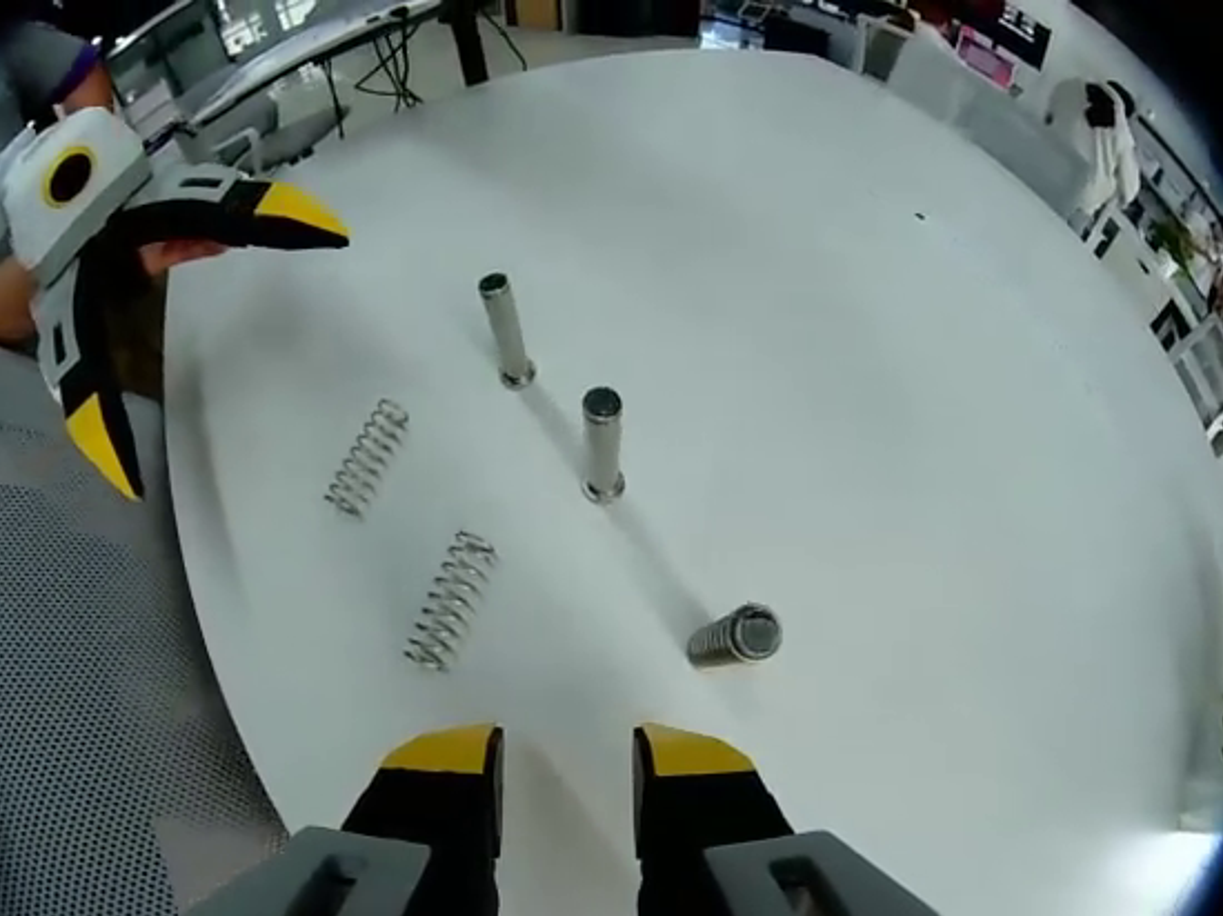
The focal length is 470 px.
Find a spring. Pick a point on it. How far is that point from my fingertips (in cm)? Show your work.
Where the fingertips would meet: pixel (565, 742), depth ≈ 12.5 cm
Spring: pixel (452, 601), depth ≈ 17.5 cm
Forward = object depth - fingertip depth = 17.5 - 12.5 = 5.0 cm
Right of the fingertips ≈ -4.2 cm
Down from the fingertips ≈ -3.4 cm
Distance = √(forward² + right² + down²) = √(5.0² + (-4.2)² + (-3.4)²) = 7.4 cm
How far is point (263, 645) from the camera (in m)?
0.176
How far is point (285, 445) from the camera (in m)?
0.211
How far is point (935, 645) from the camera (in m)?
0.145
